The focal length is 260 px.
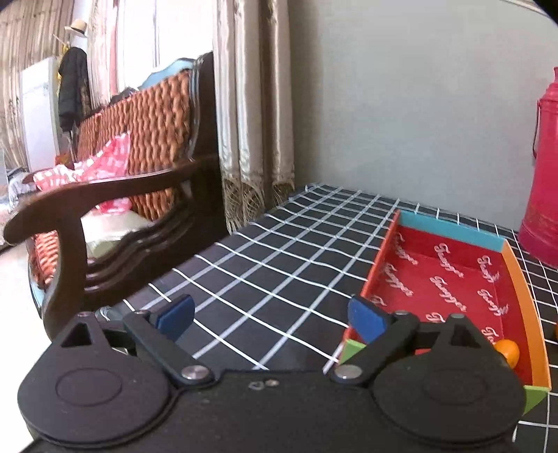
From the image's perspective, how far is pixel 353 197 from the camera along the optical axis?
0.530m

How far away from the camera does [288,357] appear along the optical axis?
7.74 inches

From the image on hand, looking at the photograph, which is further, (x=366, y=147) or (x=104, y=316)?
(x=366, y=147)

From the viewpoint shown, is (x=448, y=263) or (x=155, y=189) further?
(x=155, y=189)

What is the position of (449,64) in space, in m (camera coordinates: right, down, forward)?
(0.362, -0.356, 0.352)

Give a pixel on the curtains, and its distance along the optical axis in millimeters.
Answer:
[251,105], 522 millimeters

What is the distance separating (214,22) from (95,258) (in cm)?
67.3

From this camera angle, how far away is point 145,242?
609 millimetres

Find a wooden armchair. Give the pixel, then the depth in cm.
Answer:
(115, 195), 46.9 cm

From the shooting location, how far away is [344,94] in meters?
0.526

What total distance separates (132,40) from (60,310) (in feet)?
4.957

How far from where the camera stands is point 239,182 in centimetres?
60.7

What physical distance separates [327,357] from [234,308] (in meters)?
0.106

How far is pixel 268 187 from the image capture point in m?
0.625

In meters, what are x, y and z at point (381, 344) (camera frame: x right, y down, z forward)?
(0.034, 0.034, 0.071)

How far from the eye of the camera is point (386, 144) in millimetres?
517

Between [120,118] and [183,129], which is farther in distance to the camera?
[120,118]

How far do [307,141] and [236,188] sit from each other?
0.220 metres

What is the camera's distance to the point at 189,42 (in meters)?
0.819

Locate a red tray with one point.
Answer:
[450, 275]
